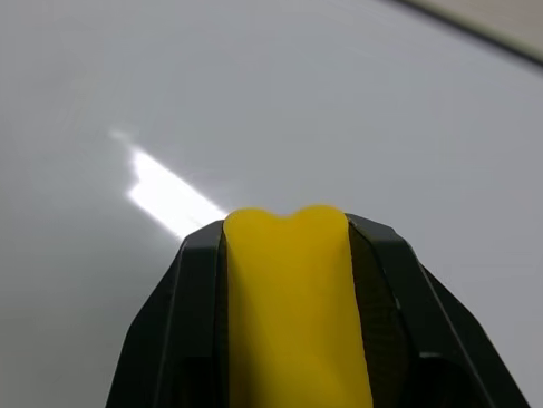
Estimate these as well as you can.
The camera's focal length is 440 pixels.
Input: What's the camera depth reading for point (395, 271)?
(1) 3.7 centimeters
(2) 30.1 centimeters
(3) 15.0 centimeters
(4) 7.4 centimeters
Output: (4)
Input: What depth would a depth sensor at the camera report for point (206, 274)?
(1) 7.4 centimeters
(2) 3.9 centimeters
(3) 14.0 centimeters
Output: (1)
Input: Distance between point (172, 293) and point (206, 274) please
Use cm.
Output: 0.6 centimeters
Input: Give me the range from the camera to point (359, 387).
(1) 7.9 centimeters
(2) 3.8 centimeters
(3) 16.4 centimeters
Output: (1)
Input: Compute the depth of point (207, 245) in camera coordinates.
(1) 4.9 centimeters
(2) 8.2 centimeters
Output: (2)
